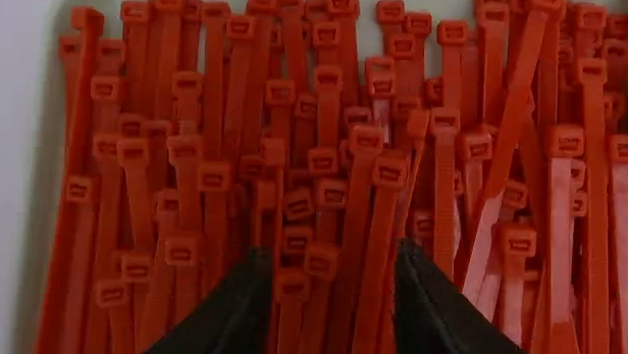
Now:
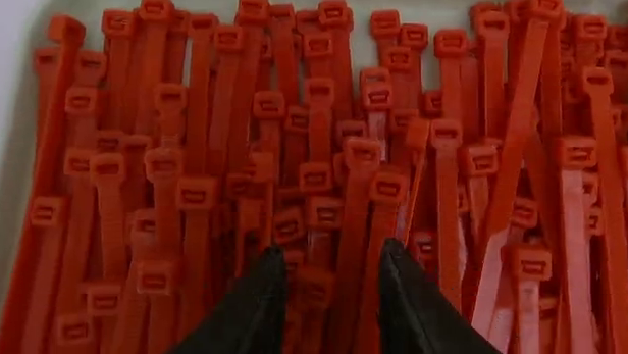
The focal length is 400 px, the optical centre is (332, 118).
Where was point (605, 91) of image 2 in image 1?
[598, 81]
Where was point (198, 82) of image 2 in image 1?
[212, 70]
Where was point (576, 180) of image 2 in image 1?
[565, 167]
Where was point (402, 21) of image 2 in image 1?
[406, 10]
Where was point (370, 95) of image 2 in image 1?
[375, 84]
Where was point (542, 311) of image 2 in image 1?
[526, 283]
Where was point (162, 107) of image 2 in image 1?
[179, 94]
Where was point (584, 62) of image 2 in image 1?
[581, 53]
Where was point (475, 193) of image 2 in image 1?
[470, 177]
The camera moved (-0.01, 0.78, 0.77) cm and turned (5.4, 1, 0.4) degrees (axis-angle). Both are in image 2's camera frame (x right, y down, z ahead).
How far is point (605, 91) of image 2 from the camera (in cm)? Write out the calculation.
Match in image 1: (598, 81)
Lens distortion: small
Corrected for the turn = (598, 81) rotated by (-5.4, -1, -0.4) degrees = (587, 117)
Disparity in y = 117 − 91 = 26 px
Pixels from centre = 117 − 118 = -1 px
Depth = (focal length × move down − pixels from centre × move ahead) ÷ disparity = (400 × 0.78 − (-1) × 0.77) ÷ 26 = (312 − (-0.77)) ÷ 26 = 312.77 ÷ 26 = 12.0 cm
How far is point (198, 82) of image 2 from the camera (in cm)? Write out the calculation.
Match in image 1: (212, 70)
Lens distortion: small
Corrected for the turn = (212, 70) rotated by (-5.4, -1, -0.4) degrees = (205, 109)
Disparity in y = 109 − 82 = 27 px
Pixels from centre = 109 − 118 = -9 px
Depth = (focal length × move down − pixels from centre × move ahead) ÷ disparity = (400 × 0.78 − (-9) × 0.77) ÷ 27 = (312 − (-6.93)) ÷ 27 = 318.93 ÷ 27 = 11.8 cm
